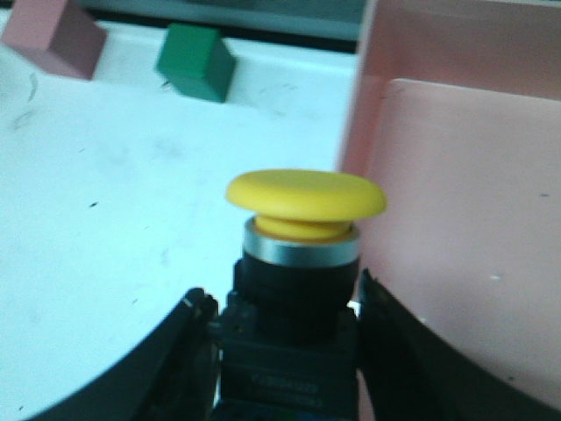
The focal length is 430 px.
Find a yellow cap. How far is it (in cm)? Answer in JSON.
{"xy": [301, 205], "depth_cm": 8.7}
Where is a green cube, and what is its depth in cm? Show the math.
Position in the image: (195, 61)
Edge pixels: (160, 50), (232, 71)
Size in the image = √((232 - 160)² + (71 - 50)²) = 75 px
Actual size ≈ 6.5 cm
Distance from the camera = focal length · actual size / size in the image = 430 · 6.5 / 75 = 37.3 cm
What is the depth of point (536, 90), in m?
0.336
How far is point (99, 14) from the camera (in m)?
0.463
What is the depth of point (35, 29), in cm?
40.0
